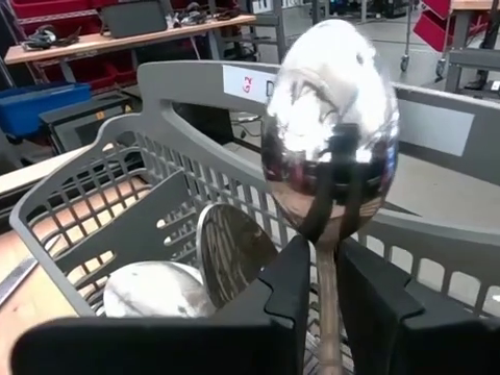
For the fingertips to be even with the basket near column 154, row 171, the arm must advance 5.6 in.
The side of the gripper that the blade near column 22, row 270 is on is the left.
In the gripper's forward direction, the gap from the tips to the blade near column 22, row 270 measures 7.8 in.
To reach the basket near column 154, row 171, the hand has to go left.
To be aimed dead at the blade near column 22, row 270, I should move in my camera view down.
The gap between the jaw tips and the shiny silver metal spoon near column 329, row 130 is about 1.6 in.
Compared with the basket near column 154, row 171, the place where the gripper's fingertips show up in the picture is lower.
